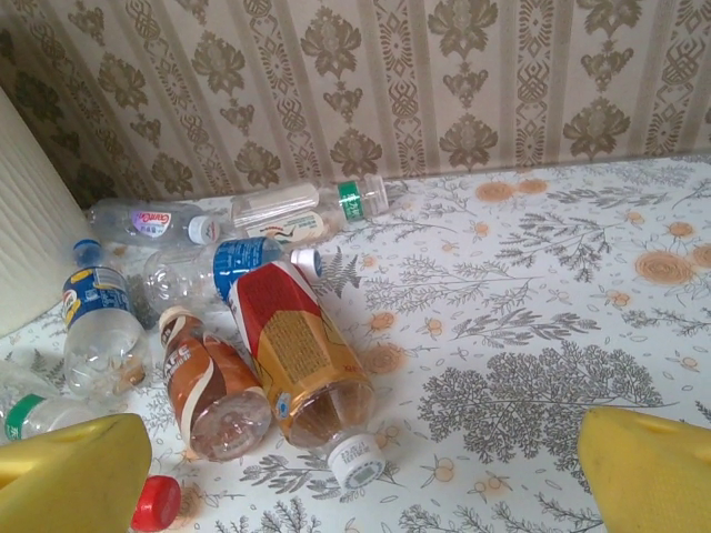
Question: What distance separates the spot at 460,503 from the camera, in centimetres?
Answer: 25.5 centimetres

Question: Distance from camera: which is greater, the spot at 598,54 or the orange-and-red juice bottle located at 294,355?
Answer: the spot at 598,54

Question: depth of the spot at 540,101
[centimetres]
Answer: 48.0 centimetres

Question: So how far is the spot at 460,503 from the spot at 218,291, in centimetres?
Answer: 25.4 centimetres

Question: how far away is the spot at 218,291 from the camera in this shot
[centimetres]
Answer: 38.4 centimetres

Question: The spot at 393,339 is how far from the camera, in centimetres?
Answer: 35.6 centimetres

